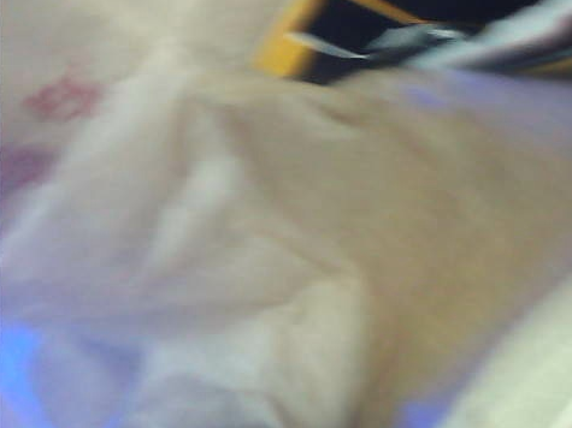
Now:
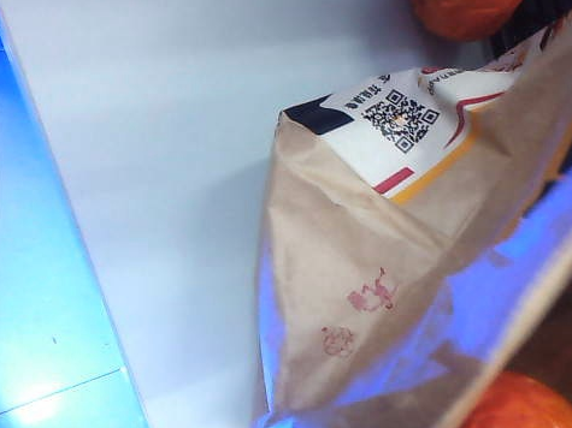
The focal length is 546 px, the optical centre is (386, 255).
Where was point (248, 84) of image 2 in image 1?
out of view
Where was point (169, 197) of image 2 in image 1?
out of view
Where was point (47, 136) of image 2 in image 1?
out of view
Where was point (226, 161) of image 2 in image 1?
out of view
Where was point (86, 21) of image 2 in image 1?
out of view
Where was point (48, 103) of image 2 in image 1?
out of view
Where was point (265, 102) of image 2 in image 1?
out of view
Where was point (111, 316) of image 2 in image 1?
out of view
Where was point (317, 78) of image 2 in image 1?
out of view
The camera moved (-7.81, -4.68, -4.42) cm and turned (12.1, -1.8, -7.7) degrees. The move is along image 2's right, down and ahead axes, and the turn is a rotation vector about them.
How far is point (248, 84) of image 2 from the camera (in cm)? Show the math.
Same point in image 1: out of view, so can't triangulate
Depth by eye ≈ 31.5 cm
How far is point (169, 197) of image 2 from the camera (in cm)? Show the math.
Same point in image 1: out of view, so can't triangulate
Depth by eye ≈ 28.9 cm
